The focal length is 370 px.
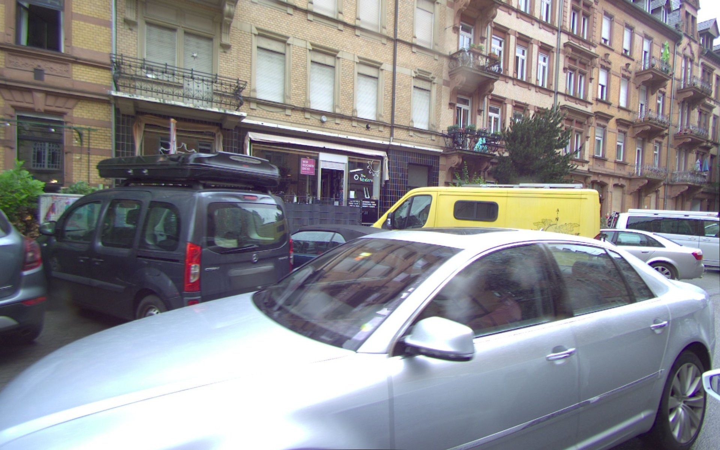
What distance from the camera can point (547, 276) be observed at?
207 centimetres

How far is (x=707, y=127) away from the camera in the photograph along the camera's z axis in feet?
112

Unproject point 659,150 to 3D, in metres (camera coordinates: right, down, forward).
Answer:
(23.78, -5.97, 29.58)

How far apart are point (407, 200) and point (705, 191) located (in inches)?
1619

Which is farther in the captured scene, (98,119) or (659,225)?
(659,225)

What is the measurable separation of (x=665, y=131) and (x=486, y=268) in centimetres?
3715

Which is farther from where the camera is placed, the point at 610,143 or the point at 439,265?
the point at 610,143

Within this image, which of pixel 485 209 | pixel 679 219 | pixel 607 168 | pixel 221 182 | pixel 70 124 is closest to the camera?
pixel 221 182

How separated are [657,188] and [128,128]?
118 feet

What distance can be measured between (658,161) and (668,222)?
20827mm

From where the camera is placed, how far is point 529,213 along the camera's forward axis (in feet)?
21.5

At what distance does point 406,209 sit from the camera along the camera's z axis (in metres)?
7.70

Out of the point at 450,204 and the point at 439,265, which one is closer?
the point at 439,265

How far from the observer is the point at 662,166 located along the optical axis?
29.8 m

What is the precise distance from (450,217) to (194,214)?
15.8 ft

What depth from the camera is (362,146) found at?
15798 millimetres

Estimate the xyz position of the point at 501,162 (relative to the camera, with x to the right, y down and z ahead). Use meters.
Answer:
(6.14, -2.74, 16.29)

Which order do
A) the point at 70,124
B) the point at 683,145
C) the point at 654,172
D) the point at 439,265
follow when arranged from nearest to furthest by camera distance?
the point at 439,265, the point at 70,124, the point at 654,172, the point at 683,145

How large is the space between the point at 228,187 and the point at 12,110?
10.2m

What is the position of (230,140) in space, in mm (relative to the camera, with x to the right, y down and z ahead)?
(-4636, -2957, 12958)

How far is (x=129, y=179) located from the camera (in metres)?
4.57

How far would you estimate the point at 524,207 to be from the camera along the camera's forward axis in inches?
260

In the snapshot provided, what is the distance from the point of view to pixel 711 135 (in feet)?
114
